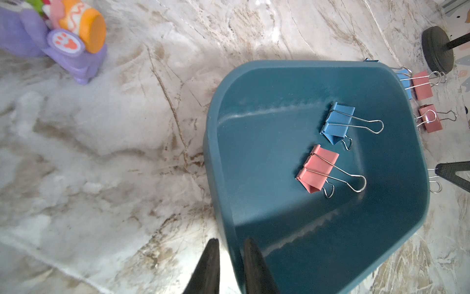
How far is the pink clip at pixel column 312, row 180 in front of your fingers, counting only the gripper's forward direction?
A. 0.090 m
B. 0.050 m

A

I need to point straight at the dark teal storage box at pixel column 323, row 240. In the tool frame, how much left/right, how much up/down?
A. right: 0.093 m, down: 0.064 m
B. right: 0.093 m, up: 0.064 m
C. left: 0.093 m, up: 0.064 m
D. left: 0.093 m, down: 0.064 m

A

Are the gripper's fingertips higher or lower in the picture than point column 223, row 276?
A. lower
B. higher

B

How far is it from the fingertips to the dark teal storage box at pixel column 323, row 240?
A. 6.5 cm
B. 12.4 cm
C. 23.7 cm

B

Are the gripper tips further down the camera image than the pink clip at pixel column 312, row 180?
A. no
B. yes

B

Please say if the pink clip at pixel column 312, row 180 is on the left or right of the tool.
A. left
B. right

B

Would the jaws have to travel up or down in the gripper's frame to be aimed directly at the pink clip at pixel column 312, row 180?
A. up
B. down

B

